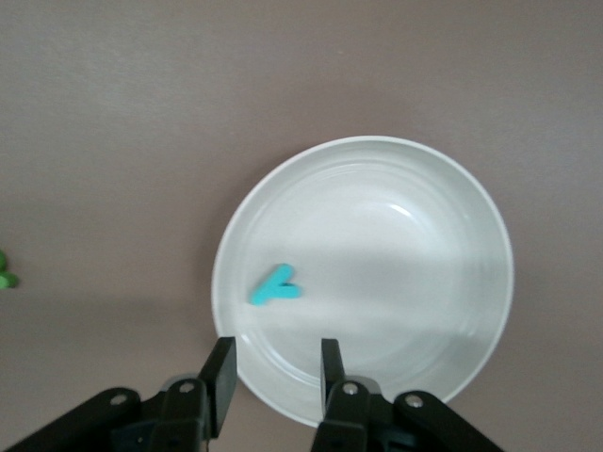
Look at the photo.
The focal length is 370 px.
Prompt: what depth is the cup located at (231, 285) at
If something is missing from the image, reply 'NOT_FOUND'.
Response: NOT_FOUND

Prompt: Find the beige plate. Give the pixel, then the depth in m. If something is missing from the image, reply 'NOT_FOUND'.
Response: (452, 283), 0.258 m

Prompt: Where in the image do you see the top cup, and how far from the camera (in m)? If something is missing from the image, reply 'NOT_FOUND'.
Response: NOT_FOUND

